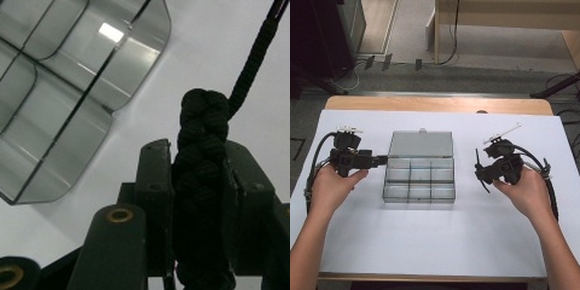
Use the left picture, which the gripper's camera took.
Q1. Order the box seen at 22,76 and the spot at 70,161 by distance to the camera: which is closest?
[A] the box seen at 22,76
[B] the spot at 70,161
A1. [B]

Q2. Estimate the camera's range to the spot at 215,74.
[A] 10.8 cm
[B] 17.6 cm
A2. [B]

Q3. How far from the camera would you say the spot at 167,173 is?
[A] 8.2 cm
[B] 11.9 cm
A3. [A]

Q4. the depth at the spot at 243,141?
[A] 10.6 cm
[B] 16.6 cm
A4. [B]

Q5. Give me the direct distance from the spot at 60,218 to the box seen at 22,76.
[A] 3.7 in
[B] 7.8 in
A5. [A]

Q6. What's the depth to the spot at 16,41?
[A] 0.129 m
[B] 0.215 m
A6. [B]

